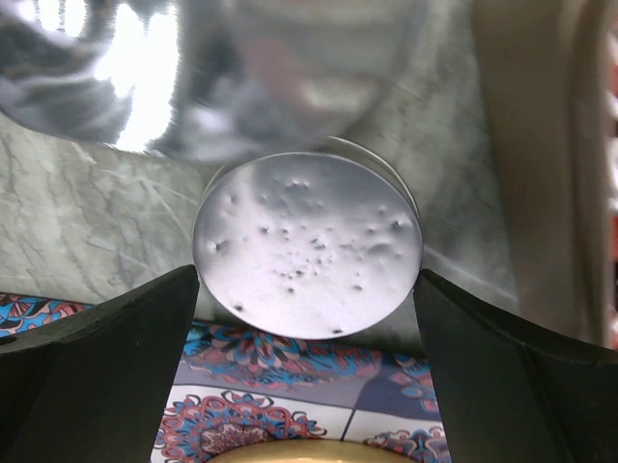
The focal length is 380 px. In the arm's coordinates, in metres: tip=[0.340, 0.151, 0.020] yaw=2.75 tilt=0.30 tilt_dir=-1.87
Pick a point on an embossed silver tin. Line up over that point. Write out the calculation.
Embossed silver tin: at (307, 240)
Going straight down, the gripper lands at: (303, 277)
Offset right in the picture ~ 0.003 m
Offset up in the picture ~ 0.021 m
Picture right, in the arm's axes = (cos(yaw), sin(yaw)) = (cos(2.75), sin(2.75)) = (-0.924, 0.382)
Picture up, in the arm's axes = (-sin(yaw), cos(yaw)) = (-0.382, -0.924)
Move = offset right * picture right + offset up * picture up = 0.003 * (-0.924, 0.382) + 0.021 * (-0.382, -0.924) = (-0.011, -0.018) m
New position = tip + move = (0.340, 0.151) + (-0.011, -0.018) = (0.329, 0.133) m
Length of the move = sqrt((-0.011)**2 + (-0.018)**2) = 0.021 m
Lined up already (within 0.02 m)? 0.021 >= 0.02, so no
